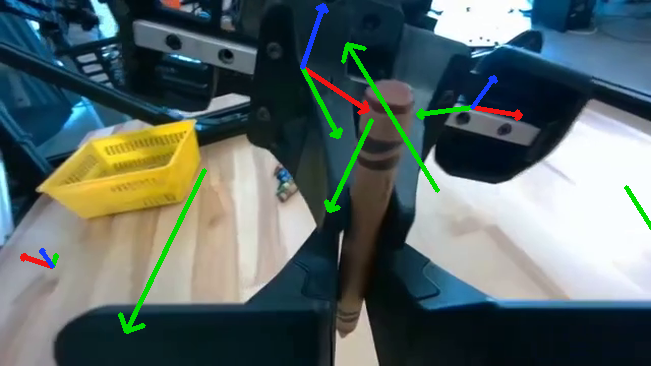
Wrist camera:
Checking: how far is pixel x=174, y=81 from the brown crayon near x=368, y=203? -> 4.4 inches
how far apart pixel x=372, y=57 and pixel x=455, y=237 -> 7.8 inches
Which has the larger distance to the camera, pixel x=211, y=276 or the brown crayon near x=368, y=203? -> pixel x=211, y=276
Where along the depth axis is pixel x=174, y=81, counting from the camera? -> 5.6 inches
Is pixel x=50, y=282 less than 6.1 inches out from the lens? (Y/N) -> N
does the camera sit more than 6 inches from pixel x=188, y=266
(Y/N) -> Y
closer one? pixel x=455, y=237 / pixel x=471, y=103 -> pixel x=471, y=103
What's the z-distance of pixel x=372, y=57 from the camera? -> 5.0 inches
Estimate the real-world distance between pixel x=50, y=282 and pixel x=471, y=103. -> 15.5 inches
